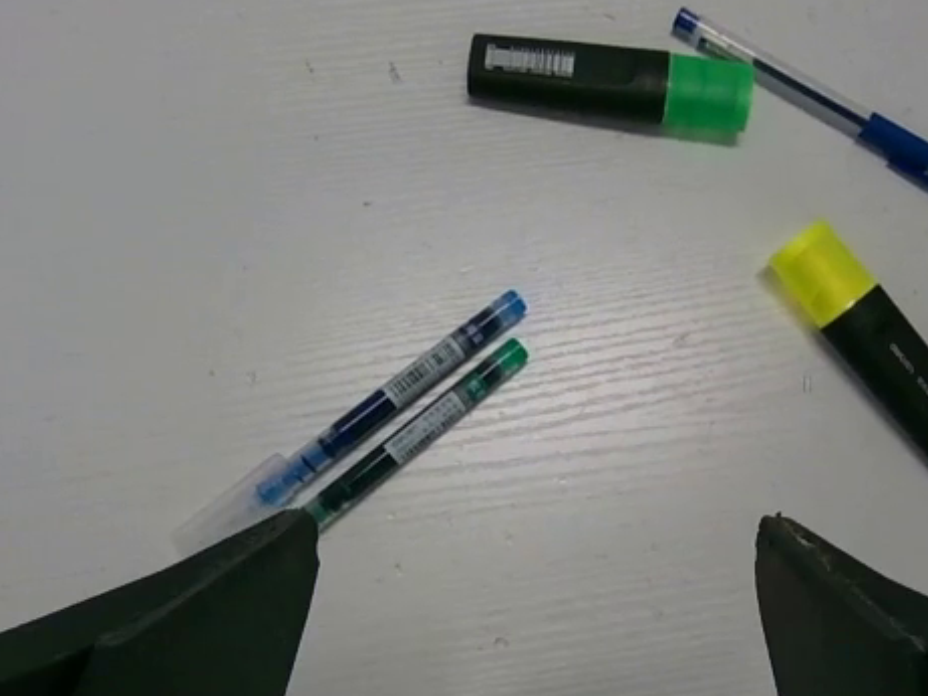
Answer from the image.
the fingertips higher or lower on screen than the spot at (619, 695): higher
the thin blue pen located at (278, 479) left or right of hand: left
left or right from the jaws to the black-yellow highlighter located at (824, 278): right
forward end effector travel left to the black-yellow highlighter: 14.0 centimeters
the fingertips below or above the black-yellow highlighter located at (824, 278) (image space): below
